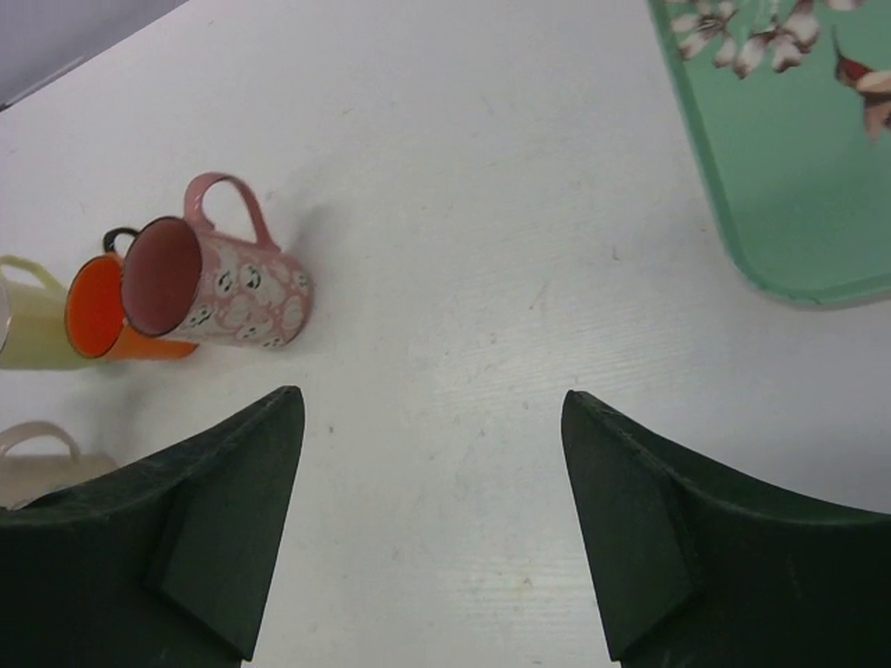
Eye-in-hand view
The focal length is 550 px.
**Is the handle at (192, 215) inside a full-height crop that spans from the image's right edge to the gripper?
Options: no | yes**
no

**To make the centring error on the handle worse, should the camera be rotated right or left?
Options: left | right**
right

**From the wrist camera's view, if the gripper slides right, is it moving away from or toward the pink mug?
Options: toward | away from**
away from

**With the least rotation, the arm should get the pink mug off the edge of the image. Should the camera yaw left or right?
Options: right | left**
right

